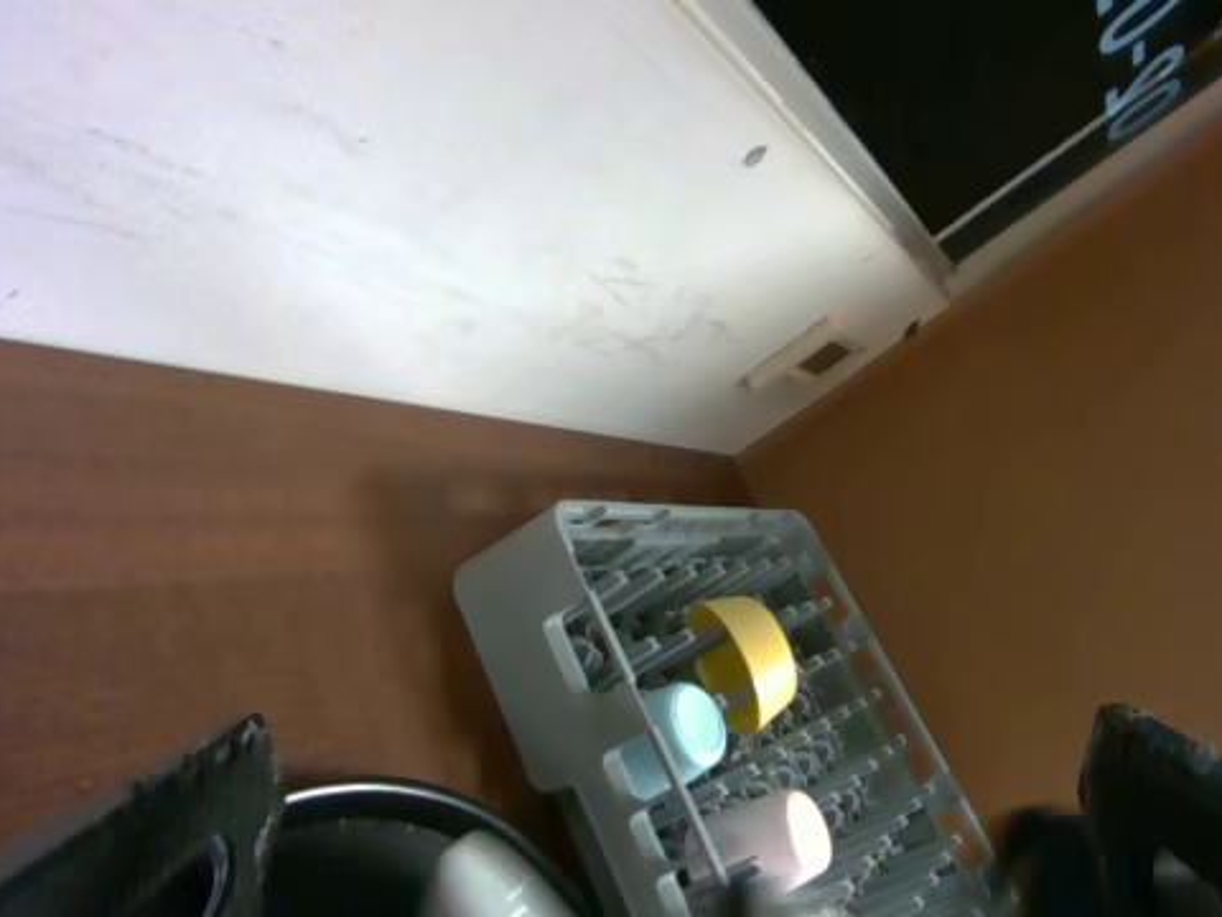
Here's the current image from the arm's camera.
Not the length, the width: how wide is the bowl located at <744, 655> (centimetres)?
Maybe 7.9 centimetres.
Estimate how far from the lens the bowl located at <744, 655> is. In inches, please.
It's roughly 25.7 inches from the lens.
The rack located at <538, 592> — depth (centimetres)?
56.0 centimetres from the camera.
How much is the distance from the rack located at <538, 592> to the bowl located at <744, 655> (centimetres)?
Straight line: 18.5 centimetres.
